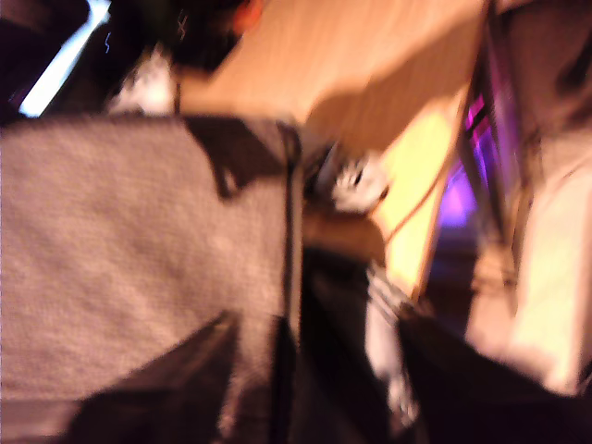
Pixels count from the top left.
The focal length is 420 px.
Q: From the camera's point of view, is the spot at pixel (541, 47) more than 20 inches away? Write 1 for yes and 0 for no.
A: 1
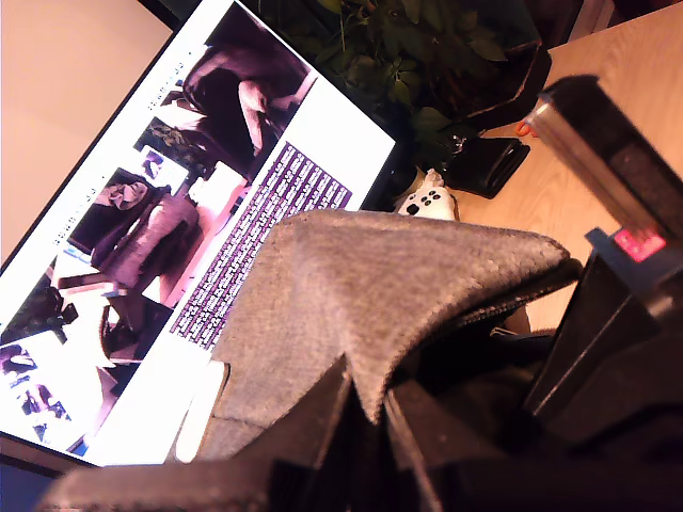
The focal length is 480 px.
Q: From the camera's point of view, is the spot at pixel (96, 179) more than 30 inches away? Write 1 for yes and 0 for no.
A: 0
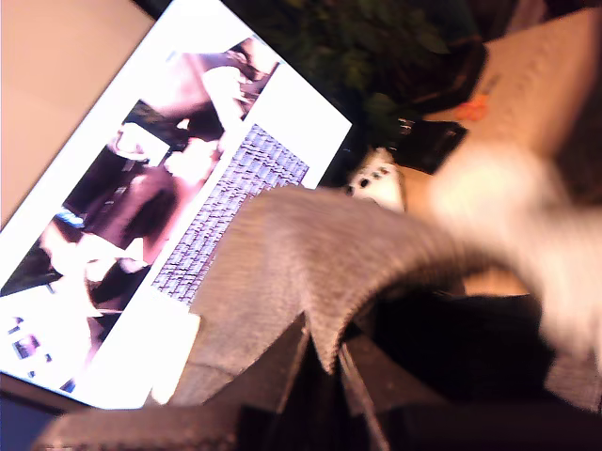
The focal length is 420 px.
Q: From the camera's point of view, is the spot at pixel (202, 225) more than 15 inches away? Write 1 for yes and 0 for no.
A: 1
